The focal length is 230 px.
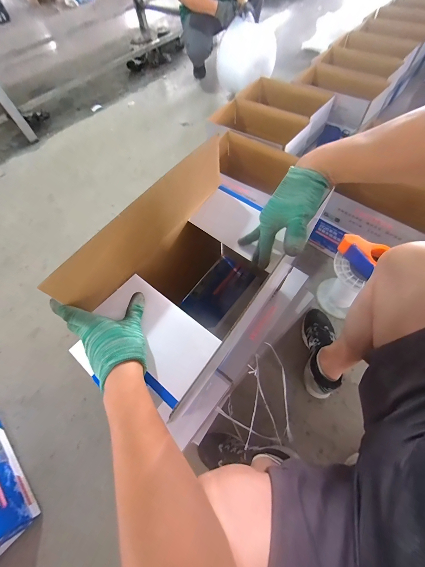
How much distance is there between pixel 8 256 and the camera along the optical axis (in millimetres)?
1078

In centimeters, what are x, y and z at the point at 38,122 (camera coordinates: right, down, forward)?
(-120.3, -111.7, 162.2)

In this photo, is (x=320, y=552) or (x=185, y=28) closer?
(x=320, y=552)

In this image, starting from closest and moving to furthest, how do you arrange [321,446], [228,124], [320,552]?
1. [320,552]
2. [321,446]
3. [228,124]

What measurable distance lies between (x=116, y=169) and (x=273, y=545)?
1467 millimetres

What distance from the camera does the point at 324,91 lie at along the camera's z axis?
3.432 ft

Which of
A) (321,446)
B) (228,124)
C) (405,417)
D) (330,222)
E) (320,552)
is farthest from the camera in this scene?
(228,124)

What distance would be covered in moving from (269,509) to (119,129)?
1.841m

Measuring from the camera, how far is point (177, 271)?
2.083ft

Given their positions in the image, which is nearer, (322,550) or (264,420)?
(322,550)

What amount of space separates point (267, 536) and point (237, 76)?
2096mm

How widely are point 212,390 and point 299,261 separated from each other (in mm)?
678

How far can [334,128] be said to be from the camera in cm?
112.4

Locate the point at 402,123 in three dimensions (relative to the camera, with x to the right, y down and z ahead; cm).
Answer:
(21.8, -18.5, 26.9)

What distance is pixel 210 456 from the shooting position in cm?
65.9

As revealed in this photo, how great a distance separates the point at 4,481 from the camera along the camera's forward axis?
2.103ft

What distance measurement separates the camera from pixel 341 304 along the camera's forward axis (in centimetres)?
84.4

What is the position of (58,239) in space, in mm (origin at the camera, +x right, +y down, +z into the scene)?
(-739, -208, 1121)

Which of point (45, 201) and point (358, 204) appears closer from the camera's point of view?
point (358, 204)

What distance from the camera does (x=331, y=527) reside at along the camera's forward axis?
12.18 inches

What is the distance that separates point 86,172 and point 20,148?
0.654 m

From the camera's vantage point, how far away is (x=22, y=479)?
67.8cm

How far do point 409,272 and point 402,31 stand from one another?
1656mm
